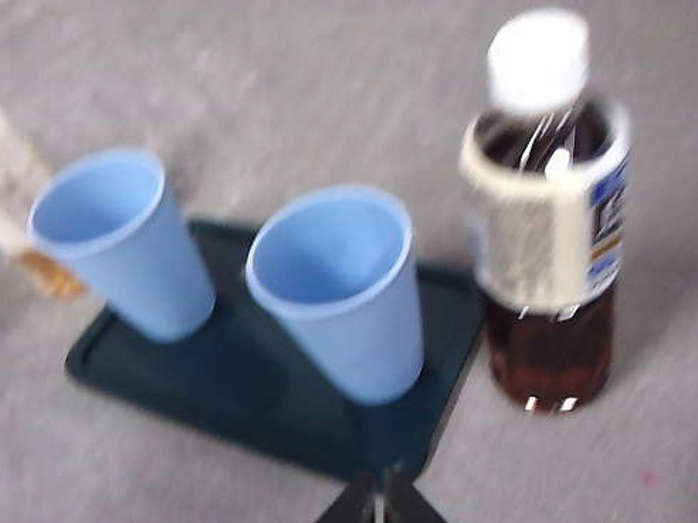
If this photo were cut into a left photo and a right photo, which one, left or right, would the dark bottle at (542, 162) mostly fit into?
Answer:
right
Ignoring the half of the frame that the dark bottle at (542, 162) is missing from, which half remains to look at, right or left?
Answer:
right
